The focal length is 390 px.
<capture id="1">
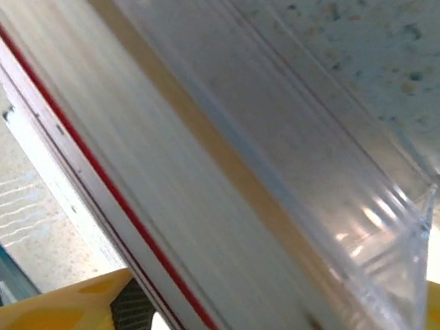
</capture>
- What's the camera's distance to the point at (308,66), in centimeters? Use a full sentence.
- The camera is separated from the point at (308,66) by 11.2 cm.
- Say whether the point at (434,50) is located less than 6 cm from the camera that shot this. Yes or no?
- No.
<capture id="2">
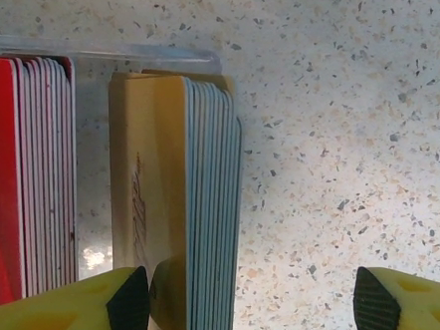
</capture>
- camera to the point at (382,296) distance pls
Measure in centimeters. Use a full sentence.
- The camera is separated from the point at (382,296) by 7.6 cm.
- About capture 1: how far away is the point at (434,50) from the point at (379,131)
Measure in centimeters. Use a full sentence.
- From the point at (379,131) to the point at (434,50) it is 2.5 cm.
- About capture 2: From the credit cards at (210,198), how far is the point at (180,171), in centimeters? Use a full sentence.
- The distance separating the credit cards at (210,198) and the point at (180,171) is roughly 0.8 cm.
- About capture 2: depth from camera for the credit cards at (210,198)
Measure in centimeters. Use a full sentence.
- Looking through the camera, the credit cards at (210,198) are about 7.7 cm away.
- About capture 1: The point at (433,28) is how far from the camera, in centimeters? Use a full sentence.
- In camera coordinates, the point at (433,28) has a depth of 8.4 cm.
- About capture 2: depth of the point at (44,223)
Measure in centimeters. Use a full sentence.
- The camera's distance to the point at (44,223) comes out to 9.2 cm.
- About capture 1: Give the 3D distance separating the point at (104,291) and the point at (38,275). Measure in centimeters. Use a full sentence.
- A string stretched from the point at (104,291) to the point at (38,275) would measure 44.4 cm.
